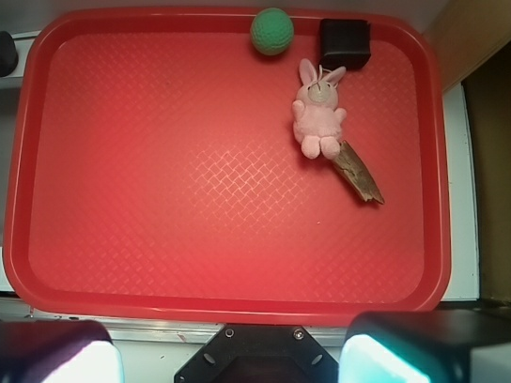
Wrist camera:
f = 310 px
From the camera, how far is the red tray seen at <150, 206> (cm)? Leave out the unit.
29.3
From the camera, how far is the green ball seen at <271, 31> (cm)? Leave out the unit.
27.6
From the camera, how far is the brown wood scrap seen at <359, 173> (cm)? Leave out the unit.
27.1
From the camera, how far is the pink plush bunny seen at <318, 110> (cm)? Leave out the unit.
26.3
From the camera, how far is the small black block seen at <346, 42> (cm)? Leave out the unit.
28.0
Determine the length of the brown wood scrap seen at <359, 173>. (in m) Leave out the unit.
0.055
